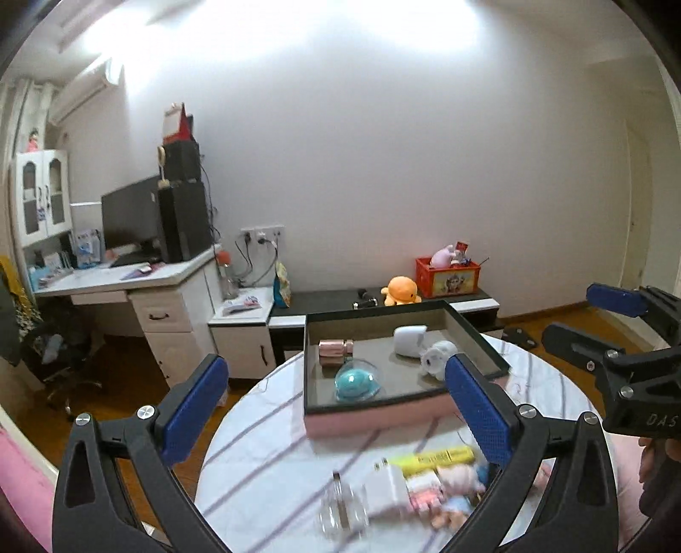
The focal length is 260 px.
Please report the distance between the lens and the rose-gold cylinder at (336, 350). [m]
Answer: 0.390 m, roughly.
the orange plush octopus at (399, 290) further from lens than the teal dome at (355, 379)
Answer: Yes
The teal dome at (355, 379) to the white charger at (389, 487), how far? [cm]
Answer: approx 16.7 cm
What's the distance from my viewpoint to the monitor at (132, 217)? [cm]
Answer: 114.7 cm, roughly.
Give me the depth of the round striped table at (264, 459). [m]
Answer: 0.249 m or so.
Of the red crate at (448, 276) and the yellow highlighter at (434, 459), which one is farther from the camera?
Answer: Farther: the red crate
